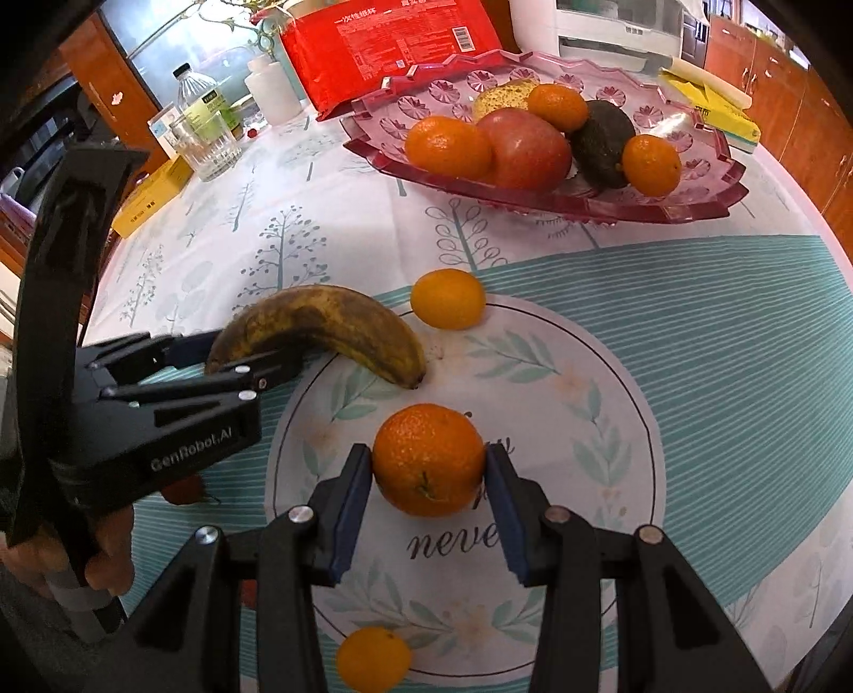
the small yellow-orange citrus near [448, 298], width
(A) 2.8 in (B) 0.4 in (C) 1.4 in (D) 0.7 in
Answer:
(C) 1.4 in
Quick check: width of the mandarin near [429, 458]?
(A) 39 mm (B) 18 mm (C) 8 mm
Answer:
(A) 39 mm
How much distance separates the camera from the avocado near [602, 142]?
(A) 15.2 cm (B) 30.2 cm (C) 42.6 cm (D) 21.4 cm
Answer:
(A) 15.2 cm
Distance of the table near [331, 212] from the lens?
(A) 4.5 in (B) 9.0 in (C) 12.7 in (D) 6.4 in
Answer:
(B) 9.0 in
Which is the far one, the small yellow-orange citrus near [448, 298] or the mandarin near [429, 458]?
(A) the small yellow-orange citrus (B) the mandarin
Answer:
(A) the small yellow-orange citrus
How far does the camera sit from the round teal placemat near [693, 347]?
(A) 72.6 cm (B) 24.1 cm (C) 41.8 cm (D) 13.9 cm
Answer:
(D) 13.9 cm
